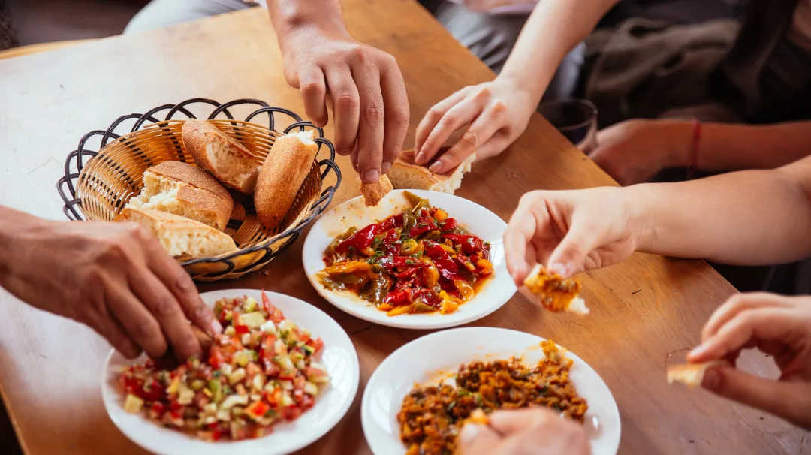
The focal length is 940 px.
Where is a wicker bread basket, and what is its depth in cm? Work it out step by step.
Pixel: (164, 143)
Endpoints: (67, 160), (334, 191)
Size in pixels = sqrt((334 - 67)^2 + (191 - 160)^2) = 269 px
Real size: about 25.7 cm
Distance from the camera = focal length * real size / size in pixels = 940 * 25.7 / 269 = 89.8 cm
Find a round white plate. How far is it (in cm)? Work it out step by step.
Pixel: (396, 206)
Endpoints: (305, 245), (506, 269)
Size in pixels = sqrt((506 - 305)^2 + (269 - 245)^2) = 202 px
Real size: about 19.0 cm
Distance from the camera = focal length * real size / size in pixels = 940 * 19.0 / 202 = 88.4 cm
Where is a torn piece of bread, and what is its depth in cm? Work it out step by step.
Pixel: (180, 233)
Endpoints: (120, 214), (235, 250)
Size in pixels = sqrt((235 - 120)^2 + (250 - 214)^2) = 121 px
Real size: about 10.2 cm
Distance from the camera = focal length * real size / size in pixels = 940 * 10.2 / 121 = 79.2 cm
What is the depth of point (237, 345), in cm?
73.6
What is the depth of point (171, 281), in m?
0.717
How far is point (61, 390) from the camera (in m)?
0.758
